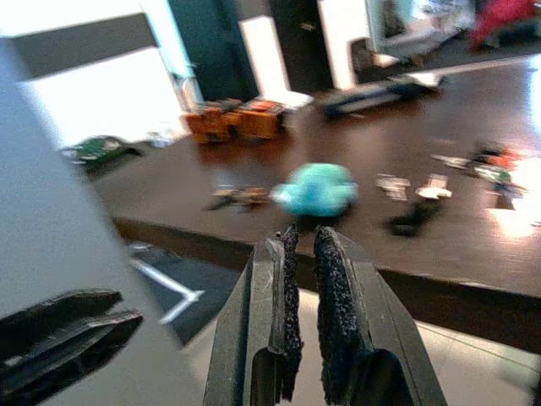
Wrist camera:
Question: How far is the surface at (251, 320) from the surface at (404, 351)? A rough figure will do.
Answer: Around 3 centimetres

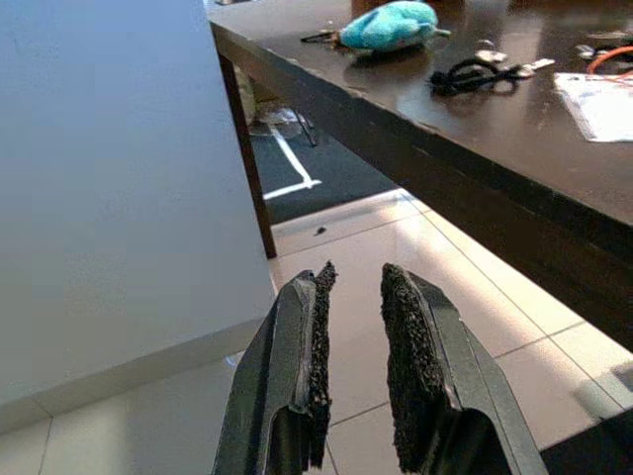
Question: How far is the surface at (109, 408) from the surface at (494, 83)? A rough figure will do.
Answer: Around 103 centimetres

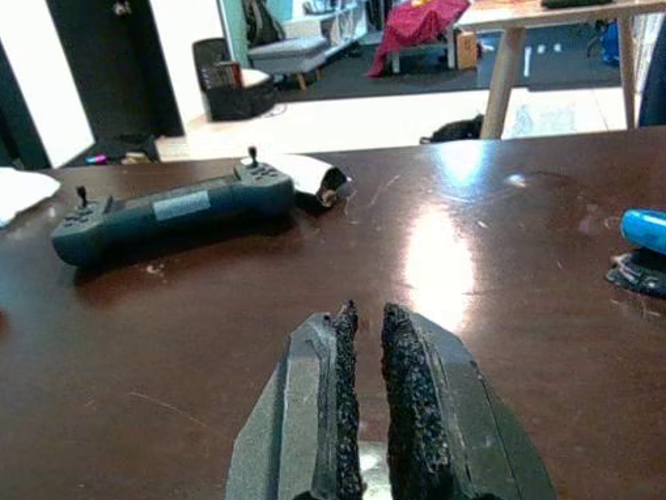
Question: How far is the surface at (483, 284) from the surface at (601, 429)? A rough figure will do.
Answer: Around 13 centimetres

